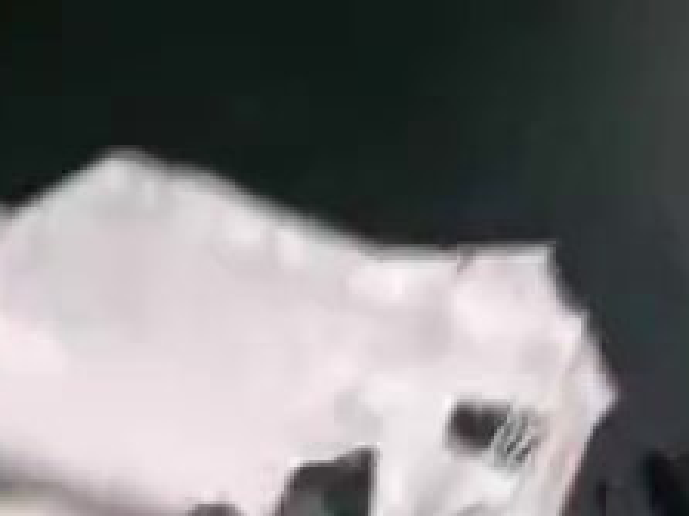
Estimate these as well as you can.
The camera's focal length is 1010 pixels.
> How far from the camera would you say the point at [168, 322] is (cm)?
About 33.2 centimetres.
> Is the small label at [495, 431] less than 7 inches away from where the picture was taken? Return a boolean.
False
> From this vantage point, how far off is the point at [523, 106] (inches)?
Maybe 17.1 inches.
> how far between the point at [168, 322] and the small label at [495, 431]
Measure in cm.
Approximately 11.0 centimetres.
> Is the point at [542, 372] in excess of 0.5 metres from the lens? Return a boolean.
False
